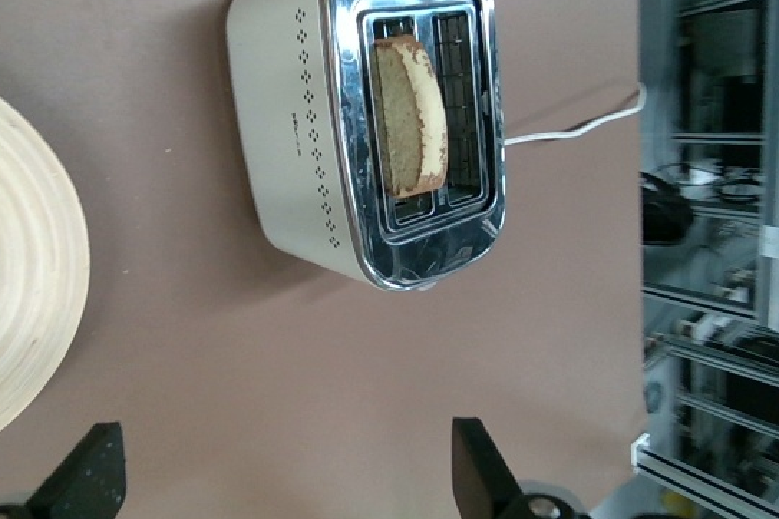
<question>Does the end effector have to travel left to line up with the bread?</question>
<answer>nope</answer>
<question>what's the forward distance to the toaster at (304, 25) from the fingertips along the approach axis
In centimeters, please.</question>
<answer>21.7</answer>
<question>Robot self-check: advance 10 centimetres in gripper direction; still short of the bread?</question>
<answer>yep</answer>
